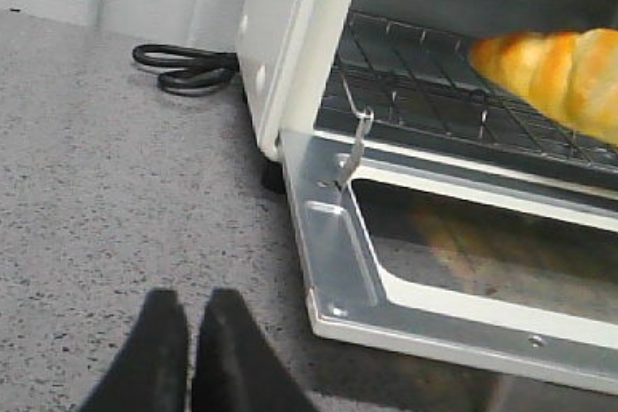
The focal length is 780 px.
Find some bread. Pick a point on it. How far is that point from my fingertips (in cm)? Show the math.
Where the fingertips would meet: pixel (194, 346), depth ~ 11.6 cm
Bread: pixel (596, 82), depth ~ 39.0 cm
Ahead = object depth - fingertip depth = 39.0 - 11.6 = 27.4 cm
Right of the fingertips ~ 19.7 cm
Down from the fingertips ~ -5.3 cm
Total distance = sqrt(ahead**2 + right**2 + down**2) = sqrt(27.4**2 + 19.7**2 + (-5.3)**2) = 34.2 cm
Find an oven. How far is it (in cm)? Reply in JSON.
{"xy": [582, 289], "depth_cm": 40.9}
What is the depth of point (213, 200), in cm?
41.4
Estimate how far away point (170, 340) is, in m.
0.094
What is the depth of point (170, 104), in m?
0.537
